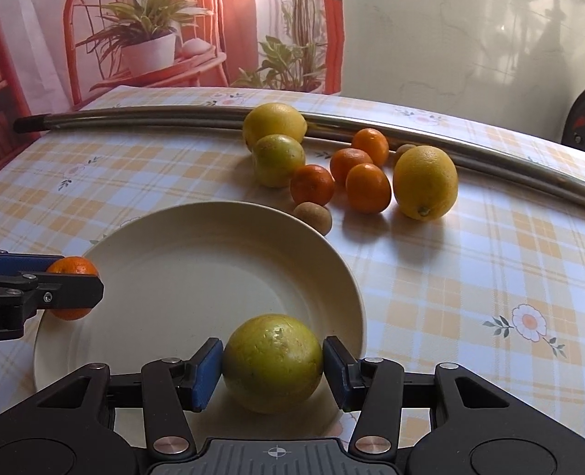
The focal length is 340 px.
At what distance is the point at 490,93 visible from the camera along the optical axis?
1.15 metres

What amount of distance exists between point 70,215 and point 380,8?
128.5 centimetres

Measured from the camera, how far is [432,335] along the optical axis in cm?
19.4

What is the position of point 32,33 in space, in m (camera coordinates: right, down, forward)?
(-0.523, -0.443, 0.462)

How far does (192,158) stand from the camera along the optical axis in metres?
0.35

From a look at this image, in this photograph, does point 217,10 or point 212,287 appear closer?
point 212,287

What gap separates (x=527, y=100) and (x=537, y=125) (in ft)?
0.40

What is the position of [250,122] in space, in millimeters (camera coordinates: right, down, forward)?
(-38, -109, 310)

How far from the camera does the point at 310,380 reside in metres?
0.12

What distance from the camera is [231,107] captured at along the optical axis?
1.228 ft

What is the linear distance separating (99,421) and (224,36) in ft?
3.16

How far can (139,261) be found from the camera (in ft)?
0.76

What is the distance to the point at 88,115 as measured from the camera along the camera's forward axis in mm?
433

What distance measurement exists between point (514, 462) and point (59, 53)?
2.807 ft

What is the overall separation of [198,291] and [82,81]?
0.70 meters

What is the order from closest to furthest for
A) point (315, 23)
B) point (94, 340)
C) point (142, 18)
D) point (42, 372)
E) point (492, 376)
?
point (42, 372)
point (492, 376)
point (94, 340)
point (142, 18)
point (315, 23)

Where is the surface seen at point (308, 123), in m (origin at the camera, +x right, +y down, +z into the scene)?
(0.018, -0.120, 0.350)

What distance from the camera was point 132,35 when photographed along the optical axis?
63.6 centimetres

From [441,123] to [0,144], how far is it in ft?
2.74

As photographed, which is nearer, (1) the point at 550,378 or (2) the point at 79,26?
(1) the point at 550,378

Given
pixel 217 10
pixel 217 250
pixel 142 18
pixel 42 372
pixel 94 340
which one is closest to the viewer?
pixel 42 372

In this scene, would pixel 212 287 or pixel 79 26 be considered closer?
pixel 212 287

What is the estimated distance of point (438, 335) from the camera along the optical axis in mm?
194
